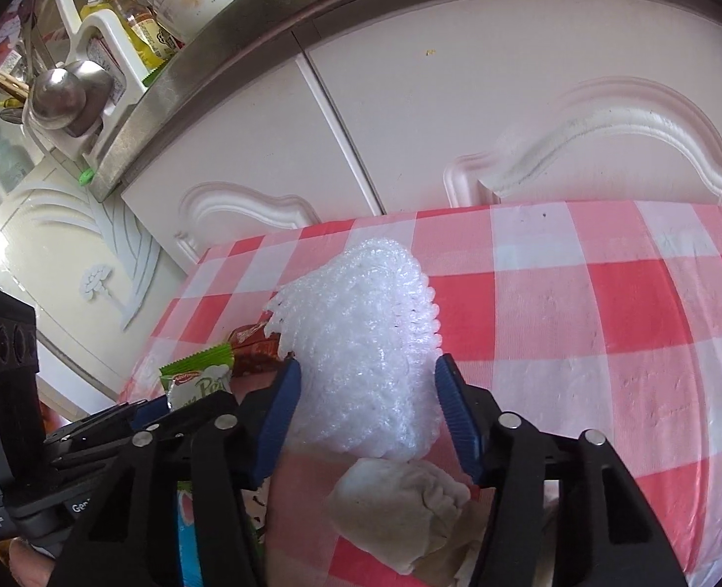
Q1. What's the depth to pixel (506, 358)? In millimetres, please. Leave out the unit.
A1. 124

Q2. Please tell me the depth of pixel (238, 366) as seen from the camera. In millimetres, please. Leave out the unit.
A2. 180

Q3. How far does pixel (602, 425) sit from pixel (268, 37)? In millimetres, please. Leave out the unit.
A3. 264

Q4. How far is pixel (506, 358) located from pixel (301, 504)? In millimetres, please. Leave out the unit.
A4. 119

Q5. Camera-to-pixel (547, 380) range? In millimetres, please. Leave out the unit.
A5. 108

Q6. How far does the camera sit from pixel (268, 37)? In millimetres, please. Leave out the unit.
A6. 128

